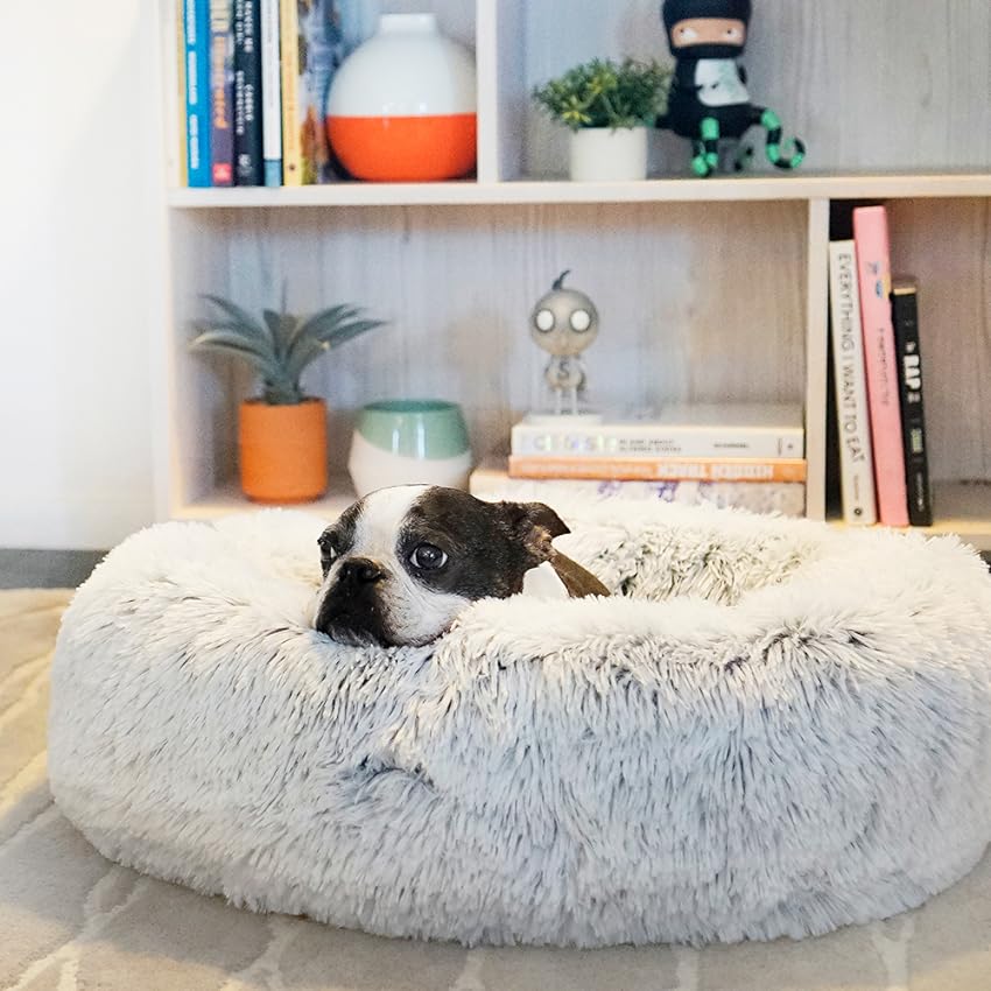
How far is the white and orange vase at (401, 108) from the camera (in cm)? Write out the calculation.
Edges: (401, 13), (401, 182)
True size ≈ 21.7 cm
Size in the image = 182 − 13 = 169 px
Focal length ≈ 1510 px
Distance from the camera = focal length × true size / size in the image = 1510 × 21.7 / 169 = 193.9 cm
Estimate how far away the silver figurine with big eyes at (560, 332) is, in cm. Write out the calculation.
Edges: (575, 289), (553, 410)
True size ≈ 16.2 cm
Size in the image = √((575 − 553)² + (410 − 289)²) = 123 px
Distance from the camera = focal length × true size / size in the image = 1510 × 16.2 / 123 = 198.9 cm
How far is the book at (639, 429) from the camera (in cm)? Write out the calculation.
Edges: (511, 430), (804, 430)
True size ≈ 37.1 cm
Size in the image = 804 − 511 = 293 px
Distance from the camera = focal length × true size / size in the image = 1510 × 37.1 / 293 = 191.2 cm
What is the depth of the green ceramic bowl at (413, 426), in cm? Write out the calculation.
Edges: (355, 431), (468, 431)
True size ≈ 15.2 cm
Size in the image = 468 − 355 = 113 px
Distance from the camera = focal length × true size / size in the image = 1510 × 15.2 / 113 = 203.1 cm
